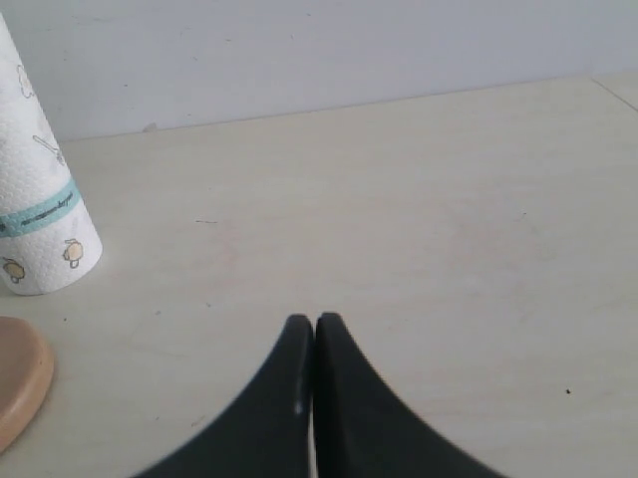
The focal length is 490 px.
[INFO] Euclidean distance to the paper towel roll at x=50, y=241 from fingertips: 35.3 centimeters
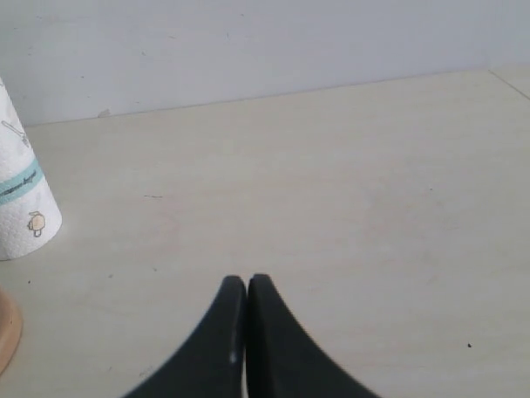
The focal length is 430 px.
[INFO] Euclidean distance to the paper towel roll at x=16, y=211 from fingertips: 35.2 centimeters
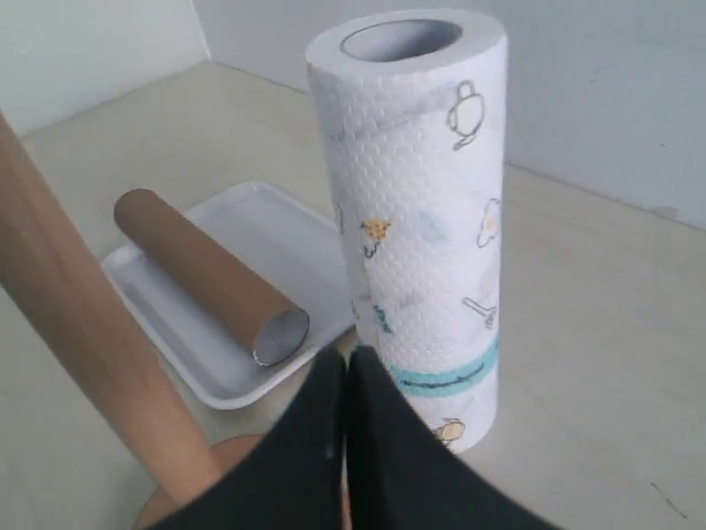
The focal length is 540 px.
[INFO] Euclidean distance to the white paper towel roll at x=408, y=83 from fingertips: 12.2 centimeters
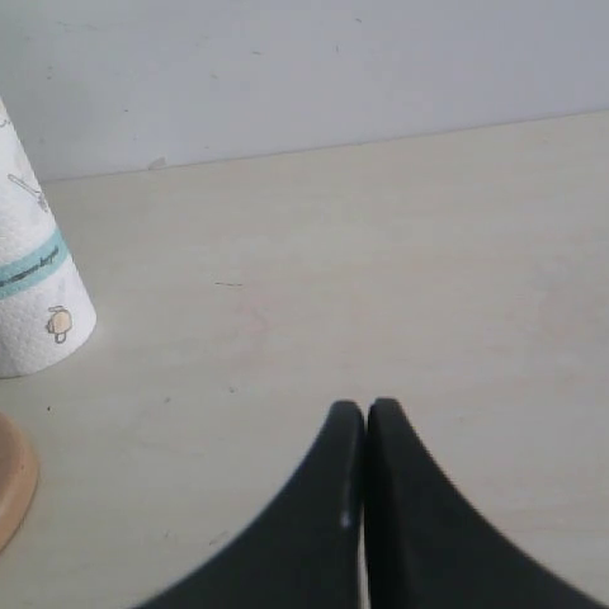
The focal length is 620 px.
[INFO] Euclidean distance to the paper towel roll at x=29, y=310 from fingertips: 35.3 centimeters
